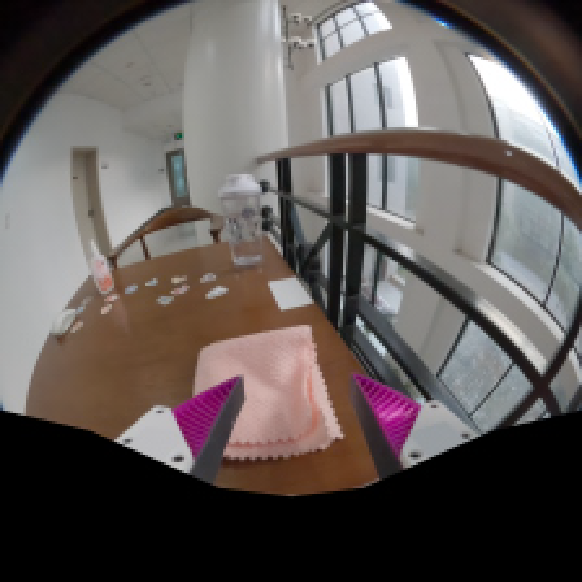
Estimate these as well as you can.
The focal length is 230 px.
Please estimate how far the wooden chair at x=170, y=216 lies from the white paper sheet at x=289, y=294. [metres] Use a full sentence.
A string stretched from the wooden chair at x=170, y=216 to the white paper sheet at x=289, y=294 would measure 1.079 m.

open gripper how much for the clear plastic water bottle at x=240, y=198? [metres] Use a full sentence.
The estimated width of the clear plastic water bottle at x=240, y=198 is 0.071 m.

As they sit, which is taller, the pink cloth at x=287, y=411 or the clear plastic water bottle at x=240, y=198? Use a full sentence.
The one that's taller is the clear plastic water bottle.

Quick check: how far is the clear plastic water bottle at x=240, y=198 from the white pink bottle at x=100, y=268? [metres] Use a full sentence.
The distance of the clear plastic water bottle at x=240, y=198 from the white pink bottle at x=100, y=268 is about 0.416 m.

